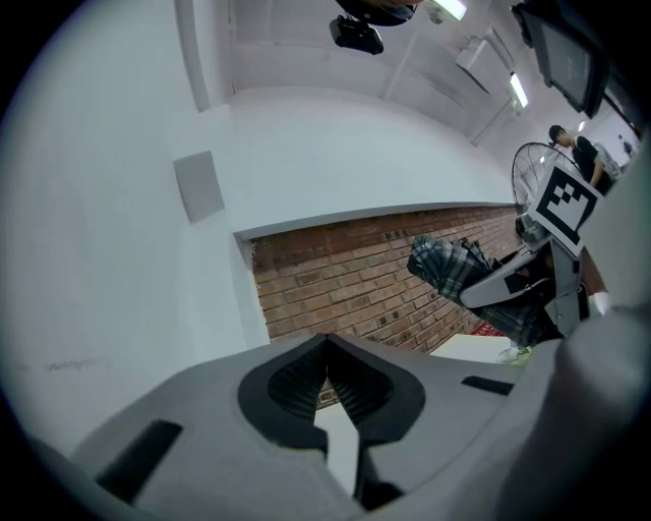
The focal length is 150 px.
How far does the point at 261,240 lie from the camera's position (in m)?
0.70

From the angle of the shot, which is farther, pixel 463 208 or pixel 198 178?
pixel 463 208

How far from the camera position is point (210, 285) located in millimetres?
414

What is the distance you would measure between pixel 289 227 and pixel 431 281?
1.883ft

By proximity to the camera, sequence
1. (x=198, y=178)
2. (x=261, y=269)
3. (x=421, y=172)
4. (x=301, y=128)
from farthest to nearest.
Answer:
(x=421, y=172) → (x=301, y=128) → (x=261, y=269) → (x=198, y=178)

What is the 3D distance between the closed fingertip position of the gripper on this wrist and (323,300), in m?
0.58

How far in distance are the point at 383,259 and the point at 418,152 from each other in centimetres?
101.4

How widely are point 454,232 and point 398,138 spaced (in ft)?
2.90

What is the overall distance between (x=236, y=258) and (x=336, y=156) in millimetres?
728

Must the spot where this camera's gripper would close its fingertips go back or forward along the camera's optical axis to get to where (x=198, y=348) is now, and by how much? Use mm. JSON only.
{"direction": "forward", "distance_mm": 236}

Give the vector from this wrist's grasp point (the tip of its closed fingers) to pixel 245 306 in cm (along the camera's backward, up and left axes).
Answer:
(-37.2, -10.6, 28.6)

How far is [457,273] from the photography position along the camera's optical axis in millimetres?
159

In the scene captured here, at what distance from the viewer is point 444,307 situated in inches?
30.72

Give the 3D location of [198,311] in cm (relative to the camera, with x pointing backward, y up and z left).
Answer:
(-38.1, -15.9, 39.4)

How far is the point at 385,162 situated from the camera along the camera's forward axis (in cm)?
82.6

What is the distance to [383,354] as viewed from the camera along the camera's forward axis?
76 mm

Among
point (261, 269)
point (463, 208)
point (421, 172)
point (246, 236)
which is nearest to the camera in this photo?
point (246, 236)

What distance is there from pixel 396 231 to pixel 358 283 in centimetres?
41.7

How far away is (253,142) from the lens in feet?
2.25

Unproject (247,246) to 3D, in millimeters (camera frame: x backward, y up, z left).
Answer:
(-666, 64, 366)

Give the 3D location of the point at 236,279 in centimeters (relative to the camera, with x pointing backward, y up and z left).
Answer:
(-47.2, -6.3, 30.2)

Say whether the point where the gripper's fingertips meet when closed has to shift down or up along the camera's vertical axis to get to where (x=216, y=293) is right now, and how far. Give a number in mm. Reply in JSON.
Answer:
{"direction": "down", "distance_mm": 50}

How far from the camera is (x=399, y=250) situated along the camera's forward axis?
836 millimetres

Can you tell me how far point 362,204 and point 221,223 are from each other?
0.60m

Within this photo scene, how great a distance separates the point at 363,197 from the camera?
69.7 centimetres

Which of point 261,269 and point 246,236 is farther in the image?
point 261,269
